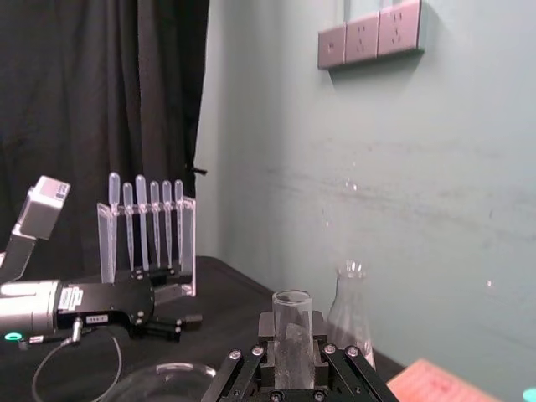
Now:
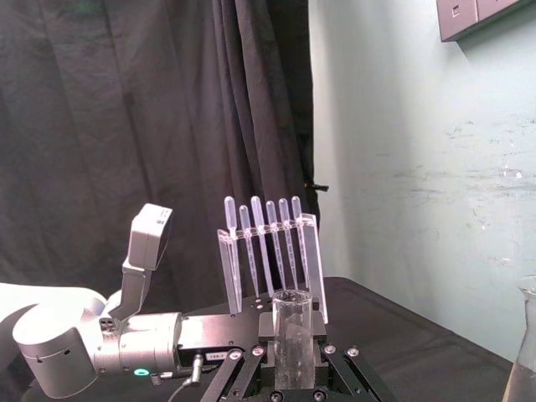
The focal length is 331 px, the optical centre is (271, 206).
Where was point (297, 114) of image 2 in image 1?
[186, 95]
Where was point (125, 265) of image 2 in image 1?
[14, 232]
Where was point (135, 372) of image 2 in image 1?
[6, 336]
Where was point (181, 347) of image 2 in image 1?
[61, 311]
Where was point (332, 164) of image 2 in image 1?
[213, 150]
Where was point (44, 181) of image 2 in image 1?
out of view
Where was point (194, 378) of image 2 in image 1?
[74, 339]
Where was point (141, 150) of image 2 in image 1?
out of view
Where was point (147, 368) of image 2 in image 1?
[21, 331]
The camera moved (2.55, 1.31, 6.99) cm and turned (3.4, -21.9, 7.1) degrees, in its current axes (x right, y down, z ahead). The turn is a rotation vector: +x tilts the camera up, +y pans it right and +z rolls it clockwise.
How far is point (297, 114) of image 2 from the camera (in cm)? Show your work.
In image 1: (186, 95)
Lens distortion: small
Corrected for the turn = (186, 95) rotated by (-3.4, 21.9, -7.1) degrees = (303, 123)
Disparity in y = 123 − 114 = 9 px, too small to triangulate
Estimated depth ≈ 114.3 cm
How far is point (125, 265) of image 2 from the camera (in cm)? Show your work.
In image 1: (14, 232)
Lens distortion: small
Corrected for the turn = (14, 232) rotated by (-3.4, 21.9, -7.1) degrees = (180, 265)
Disparity in x = 180 − 125 = 55 px
Pixels from centre = 180 − 271 = -91 px
Depth = (focal length × move right − pixels from centre × move ahead) ÷ disparity = (331 × 2.55 − (-91) × 6.99) ÷ 55 = (844.05 − (-636.09)) ÷ 55 = 1480.14 ÷ 55 = 26.9 cm
